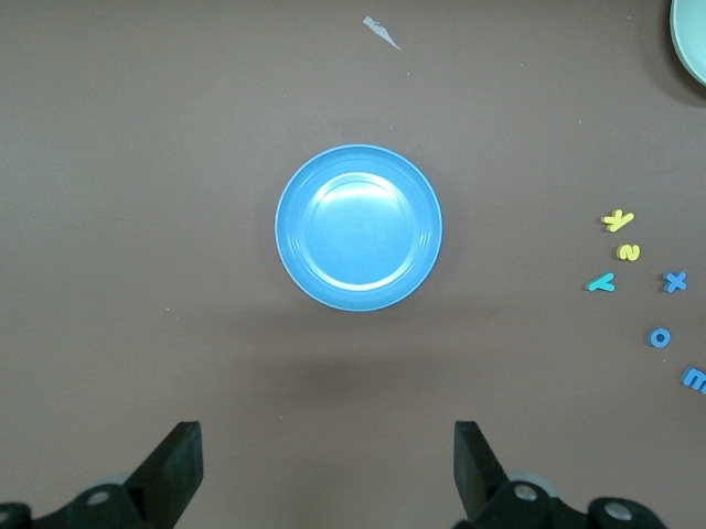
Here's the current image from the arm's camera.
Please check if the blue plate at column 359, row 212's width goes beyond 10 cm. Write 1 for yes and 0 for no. 1
